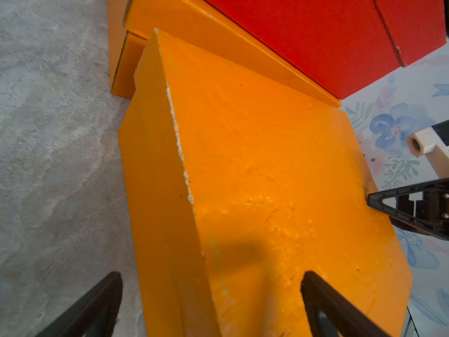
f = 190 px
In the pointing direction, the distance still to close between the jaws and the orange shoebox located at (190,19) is 112mm.
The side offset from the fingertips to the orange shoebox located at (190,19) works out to 18mm left.
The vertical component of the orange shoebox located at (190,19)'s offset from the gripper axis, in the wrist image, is 120mm up.
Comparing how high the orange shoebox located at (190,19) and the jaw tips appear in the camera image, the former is higher.
